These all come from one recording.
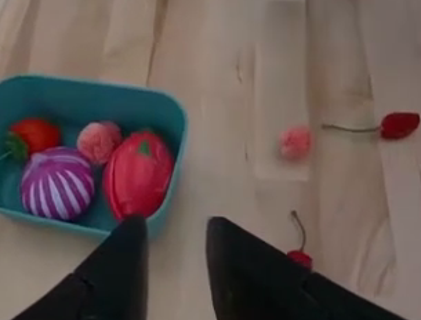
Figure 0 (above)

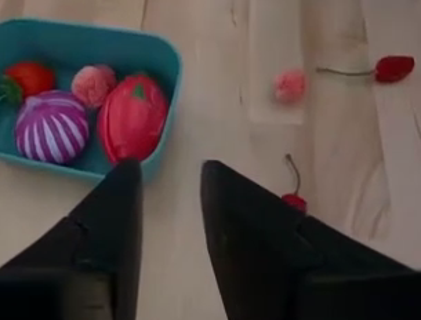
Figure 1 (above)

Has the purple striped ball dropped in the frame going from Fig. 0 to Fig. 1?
no

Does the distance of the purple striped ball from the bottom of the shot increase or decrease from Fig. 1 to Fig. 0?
decrease

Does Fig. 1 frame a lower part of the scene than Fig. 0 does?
yes

